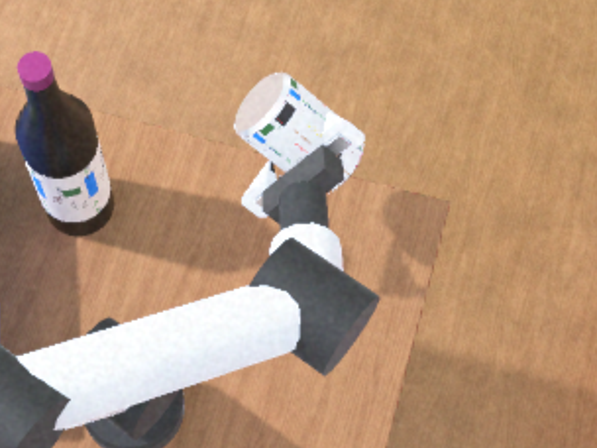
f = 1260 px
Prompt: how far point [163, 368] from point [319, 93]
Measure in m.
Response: 1.34 m

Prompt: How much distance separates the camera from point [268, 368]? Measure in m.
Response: 1.30 m

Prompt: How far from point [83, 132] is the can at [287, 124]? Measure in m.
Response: 0.19 m

